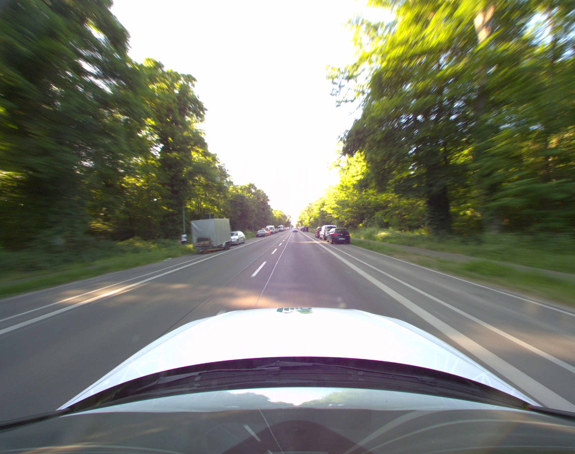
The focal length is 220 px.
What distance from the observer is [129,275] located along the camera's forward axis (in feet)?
27.2

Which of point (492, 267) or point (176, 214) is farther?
point (176, 214)

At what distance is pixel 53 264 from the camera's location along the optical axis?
10981 mm

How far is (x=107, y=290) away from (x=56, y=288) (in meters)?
2.28

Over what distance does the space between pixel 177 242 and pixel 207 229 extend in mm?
9672

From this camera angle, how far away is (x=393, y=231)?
79.6 ft

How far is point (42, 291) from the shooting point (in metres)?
6.50

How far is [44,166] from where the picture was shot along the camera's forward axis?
10029 millimetres

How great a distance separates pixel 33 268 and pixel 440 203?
24500 mm

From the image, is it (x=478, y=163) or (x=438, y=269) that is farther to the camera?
(x=478, y=163)

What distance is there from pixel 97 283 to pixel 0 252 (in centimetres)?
733

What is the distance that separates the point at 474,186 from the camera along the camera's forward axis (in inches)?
458

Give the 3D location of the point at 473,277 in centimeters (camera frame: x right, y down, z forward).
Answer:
(546, 152, 644)

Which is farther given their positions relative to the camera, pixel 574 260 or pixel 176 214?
pixel 176 214

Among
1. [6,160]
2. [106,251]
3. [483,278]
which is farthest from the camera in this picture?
[106,251]

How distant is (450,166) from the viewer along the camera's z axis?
13.9m

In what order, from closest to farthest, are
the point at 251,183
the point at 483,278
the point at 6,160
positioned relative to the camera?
the point at 483,278 → the point at 6,160 → the point at 251,183

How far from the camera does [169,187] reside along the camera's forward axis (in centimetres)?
2421

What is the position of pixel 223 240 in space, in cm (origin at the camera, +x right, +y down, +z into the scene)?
(-542, 115, 1726)

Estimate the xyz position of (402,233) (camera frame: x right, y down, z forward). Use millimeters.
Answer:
(10081, 727, 19487)

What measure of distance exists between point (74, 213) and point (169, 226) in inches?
420

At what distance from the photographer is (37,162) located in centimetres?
976

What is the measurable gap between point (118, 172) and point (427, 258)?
18124 mm
